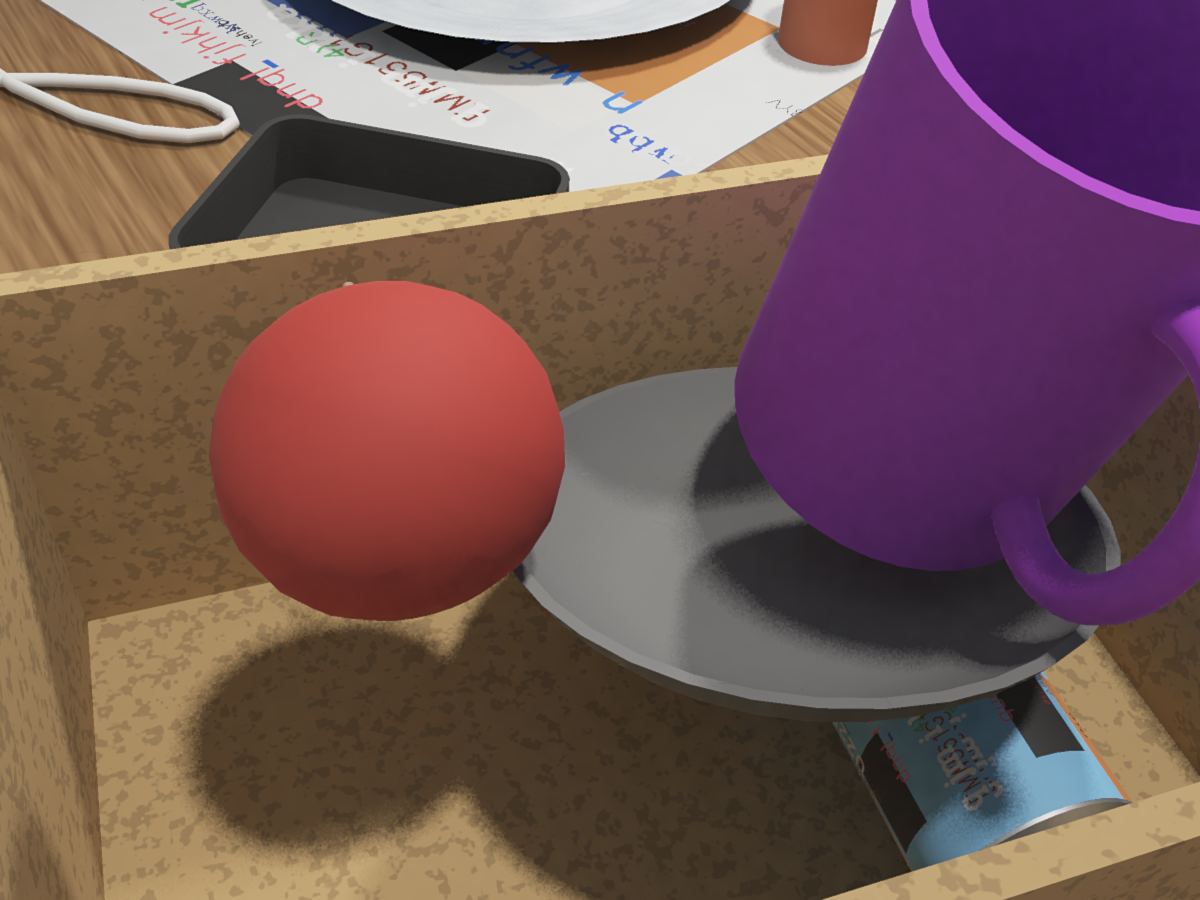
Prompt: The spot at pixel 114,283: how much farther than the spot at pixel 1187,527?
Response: 8.2 centimeters

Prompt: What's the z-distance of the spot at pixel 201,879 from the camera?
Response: 31.0 centimeters

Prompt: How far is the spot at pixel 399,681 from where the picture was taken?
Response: 35.4 centimeters

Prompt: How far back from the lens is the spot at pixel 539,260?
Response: 32.5 centimeters

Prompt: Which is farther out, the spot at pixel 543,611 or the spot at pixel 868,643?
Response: the spot at pixel 543,611

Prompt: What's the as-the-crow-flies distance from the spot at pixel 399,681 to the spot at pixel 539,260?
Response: 12.5 centimeters

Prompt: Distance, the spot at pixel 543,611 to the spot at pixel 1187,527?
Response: 20.5 centimeters

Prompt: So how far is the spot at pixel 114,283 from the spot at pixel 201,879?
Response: 14.6 centimeters

